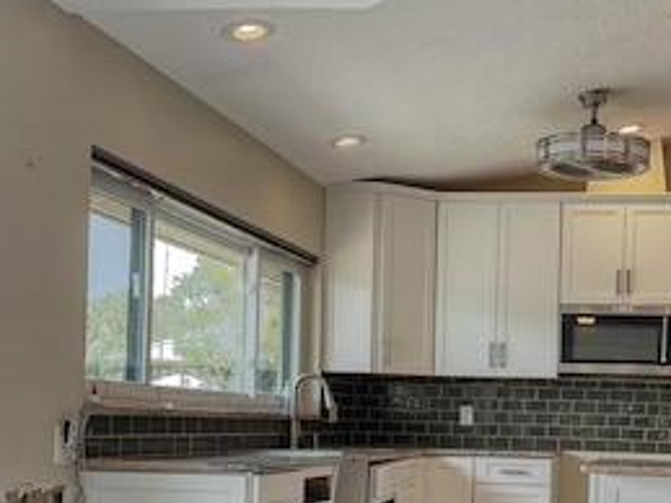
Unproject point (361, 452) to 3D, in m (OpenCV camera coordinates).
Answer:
(0.12, 0.97, 4.71)

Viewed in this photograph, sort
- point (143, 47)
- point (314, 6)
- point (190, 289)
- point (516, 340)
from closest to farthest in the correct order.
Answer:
point (314, 6), point (143, 47), point (190, 289), point (516, 340)

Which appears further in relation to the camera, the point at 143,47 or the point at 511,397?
the point at 511,397

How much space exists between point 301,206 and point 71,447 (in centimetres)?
249

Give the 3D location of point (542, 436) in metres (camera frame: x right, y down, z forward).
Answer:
(1.25, 1.12, 5.79)

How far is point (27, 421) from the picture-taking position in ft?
10.5

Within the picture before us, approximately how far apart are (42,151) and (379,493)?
2163 millimetres

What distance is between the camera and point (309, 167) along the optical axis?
220 inches

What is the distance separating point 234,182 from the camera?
473 cm

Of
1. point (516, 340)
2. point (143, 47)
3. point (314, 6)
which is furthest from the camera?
point (516, 340)

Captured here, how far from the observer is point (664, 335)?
5401 millimetres

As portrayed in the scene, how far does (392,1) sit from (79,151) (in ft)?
3.81

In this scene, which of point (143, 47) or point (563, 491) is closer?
point (143, 47)

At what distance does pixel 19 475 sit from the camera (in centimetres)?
314

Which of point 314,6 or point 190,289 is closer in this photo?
point 314,6

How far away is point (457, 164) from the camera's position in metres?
5.78

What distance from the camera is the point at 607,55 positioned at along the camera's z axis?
4.26 metres

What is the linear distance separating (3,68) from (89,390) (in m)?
1.06

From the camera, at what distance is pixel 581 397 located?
18.9 feet

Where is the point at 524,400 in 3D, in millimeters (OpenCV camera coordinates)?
(1145, 900, 5845)

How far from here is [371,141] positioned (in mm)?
5180

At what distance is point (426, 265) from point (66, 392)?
2.88 m

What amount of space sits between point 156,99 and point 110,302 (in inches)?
31.3
